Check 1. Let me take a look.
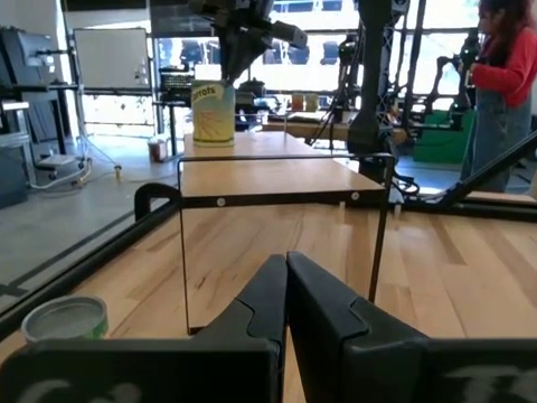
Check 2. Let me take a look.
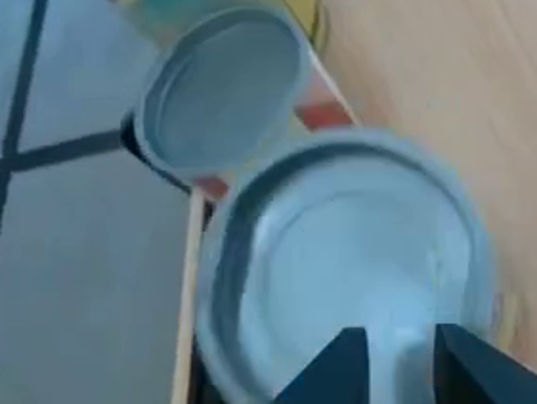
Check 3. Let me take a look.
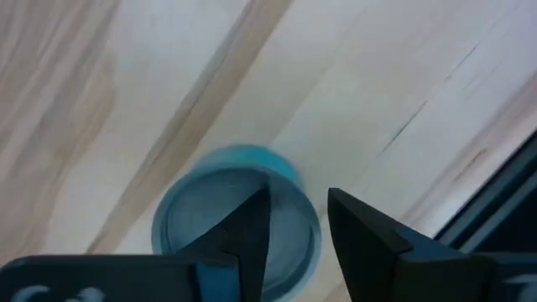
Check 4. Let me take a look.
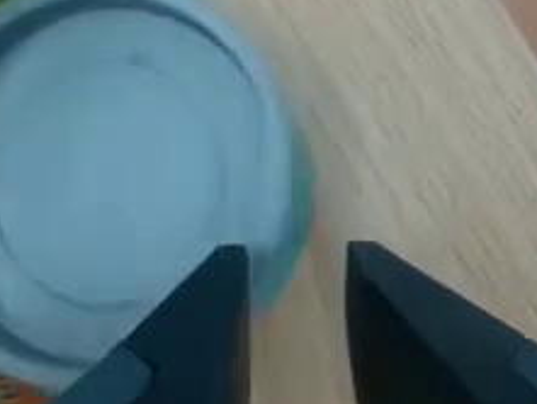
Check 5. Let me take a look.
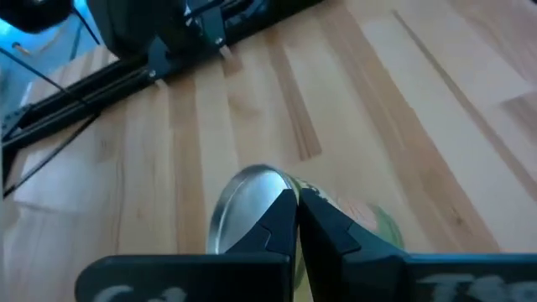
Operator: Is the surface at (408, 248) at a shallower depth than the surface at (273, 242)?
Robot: no
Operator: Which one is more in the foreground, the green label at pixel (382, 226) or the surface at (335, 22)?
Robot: Going with the green label at pixel (382, 226).
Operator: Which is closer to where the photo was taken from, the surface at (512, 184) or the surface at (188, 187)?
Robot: The surface at (512, 184) is closer to the camera.
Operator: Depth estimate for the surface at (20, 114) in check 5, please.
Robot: Around 1.5 feet.
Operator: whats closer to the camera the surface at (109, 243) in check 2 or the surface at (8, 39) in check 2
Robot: The surface at (109, 243) in check 2 is in front.
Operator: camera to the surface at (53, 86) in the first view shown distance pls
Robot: Somewhere near 11.8 feet.
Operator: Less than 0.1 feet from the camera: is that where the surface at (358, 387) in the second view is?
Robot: no
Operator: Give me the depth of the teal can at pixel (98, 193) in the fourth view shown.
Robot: About 0.4 feet from the camera.
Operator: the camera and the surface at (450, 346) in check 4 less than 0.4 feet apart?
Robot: yes
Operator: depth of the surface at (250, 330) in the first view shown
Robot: 0.2 feet or so.
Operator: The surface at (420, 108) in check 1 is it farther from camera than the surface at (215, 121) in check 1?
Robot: yes
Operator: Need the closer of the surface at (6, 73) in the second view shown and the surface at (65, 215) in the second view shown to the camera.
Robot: I'd say the surface at (65, 215) in the second view shown.
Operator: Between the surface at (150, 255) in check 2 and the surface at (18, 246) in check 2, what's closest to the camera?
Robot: The surface at (150, 255) in check 2 is closer.
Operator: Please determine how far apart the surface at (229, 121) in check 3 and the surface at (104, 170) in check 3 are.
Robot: Approximately 0.2 feet.
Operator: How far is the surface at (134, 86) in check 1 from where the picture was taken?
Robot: I'd estimate 13.5 feet.
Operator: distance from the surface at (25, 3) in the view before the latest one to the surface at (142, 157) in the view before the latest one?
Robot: It's about 0.1 feet.
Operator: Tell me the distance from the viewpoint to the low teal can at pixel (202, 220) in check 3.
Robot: It's about 0.4 feet away.
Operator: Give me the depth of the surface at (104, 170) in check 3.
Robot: Estimated at 0.4 feet.
